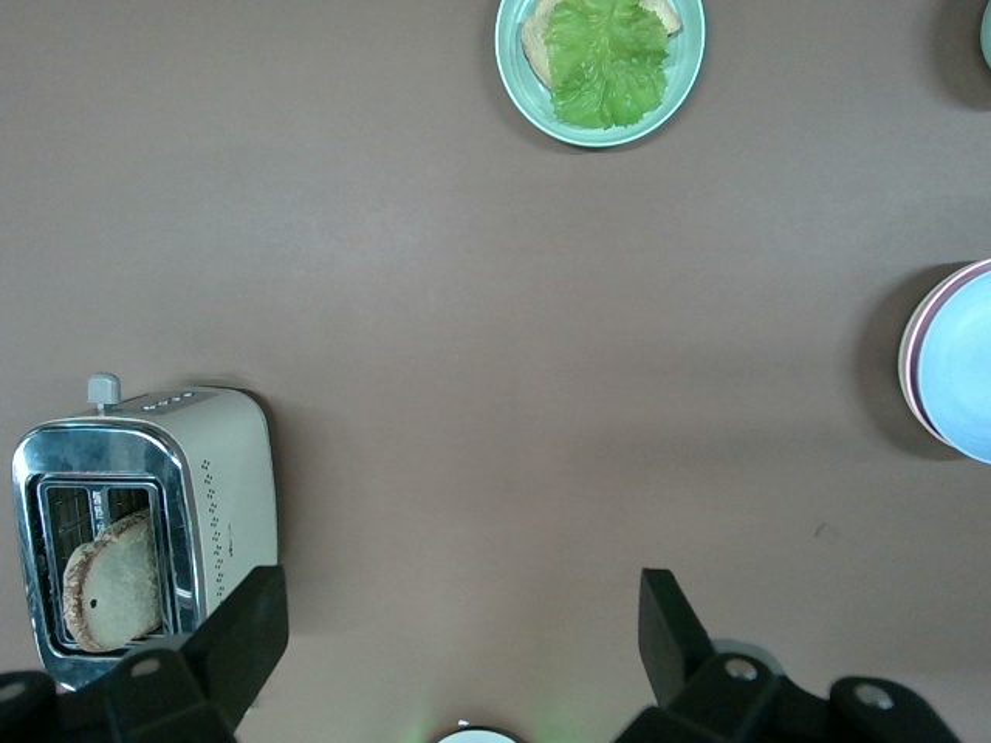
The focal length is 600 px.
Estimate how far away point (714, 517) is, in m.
0.662
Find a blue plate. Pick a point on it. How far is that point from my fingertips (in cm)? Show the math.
Where the fingertips would meet: pixel (462, 604), depth ≈ 16.4 cm
Blue plate: pixel (968, 364), depth ≈ 59.9 cm
Ahead = object depth - fingertip depth = 59.9 - 16.4 = 43.5 cm
Right of the fingertips ≈ 48.2 cm
Down from the fingertips ≈ -7.6 cm
Total distance = √(ahead² + right² + down²) = √(43.5² + 48.2² + (-7.6)²) = 65.4 cm
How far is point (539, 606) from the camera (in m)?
0.686
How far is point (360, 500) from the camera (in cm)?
67.4
